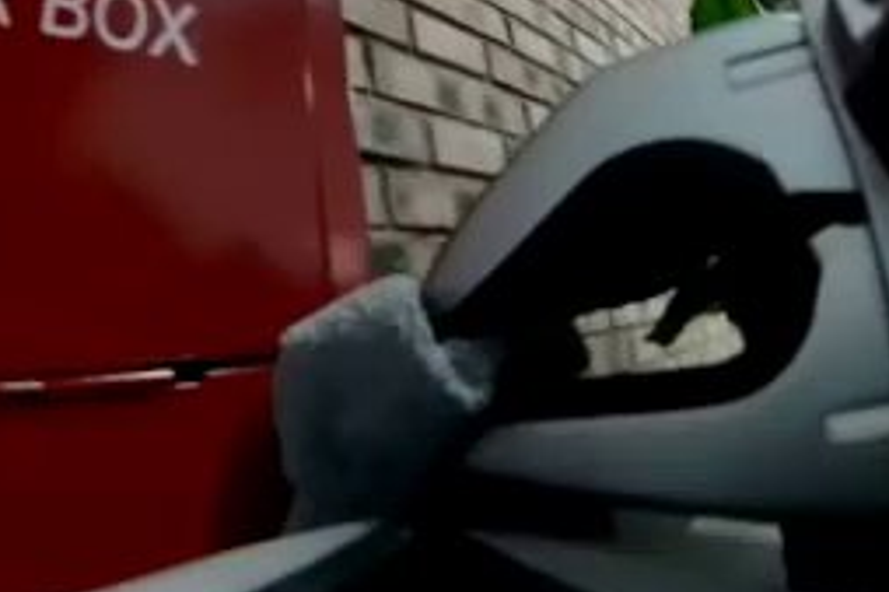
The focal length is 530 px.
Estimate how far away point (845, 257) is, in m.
0.07
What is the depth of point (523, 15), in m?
0.67
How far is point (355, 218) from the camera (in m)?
0.15
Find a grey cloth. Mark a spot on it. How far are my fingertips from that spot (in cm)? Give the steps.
Where the fingertips would meet: at (428, 504), depth ≈ 11.0 cm
Grey cloth: at (376, 397), depth ≈ 10.1 cm
Ahead = object depth - fingertip depth = 10.1 - 11.0 = -0.9 cm
Right of the fingertips ≈ -1.1 cm
Down from the fingertips ≈ -2.7 cm
Straight-line distance = sqrt(ahead^2 + right^2 + down^2) = sqrt((-0.9)^2 + (-1.1)^2 + (-2.7)^2) = 3.1 cm
